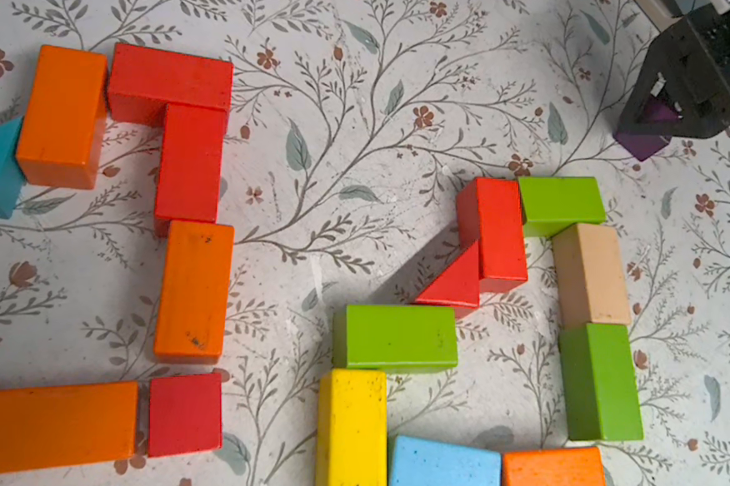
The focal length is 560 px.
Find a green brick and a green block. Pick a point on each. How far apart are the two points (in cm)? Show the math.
Green brick: at (395, 339), depth ≈ 28.3 cm
Green block: at (595, 345), depth ≈ 32.6 cm
Difference across the image ≈ 11.7 cm
Depth difference = 32.6 - 28.3 = 4.3 cm
Total distance = √(difference across the image² + depth difference²) = √(11.7² + 4.3²) = 12.5 cm
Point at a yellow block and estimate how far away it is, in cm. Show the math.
Position in the image: (351, 443)
Edges: (317, 440), (387, 440)
Size in pixels = 387 - 317 = 70 px
Physical size ≈ 3.3 cm
Depth = focal length · physical size / size in pixels = 560 · 3.3 / 70 = 26.4 cm
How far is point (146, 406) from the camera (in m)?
0.260
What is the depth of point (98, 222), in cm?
28.3
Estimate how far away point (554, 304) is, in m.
0.357
